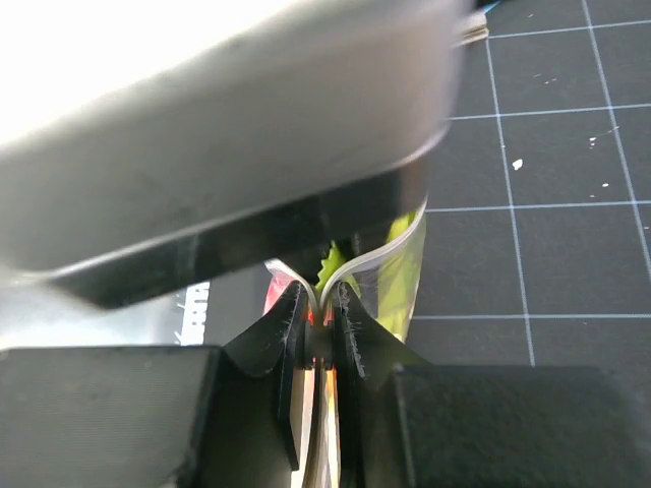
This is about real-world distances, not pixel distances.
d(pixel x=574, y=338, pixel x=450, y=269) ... 116 mm
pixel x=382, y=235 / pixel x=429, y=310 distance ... 244 mm
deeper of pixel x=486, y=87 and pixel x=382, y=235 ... pixel x=486, y=87
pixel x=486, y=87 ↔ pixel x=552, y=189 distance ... 131 mm
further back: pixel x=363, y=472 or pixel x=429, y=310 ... pixel x=429, y=310
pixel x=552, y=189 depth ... 377 mm
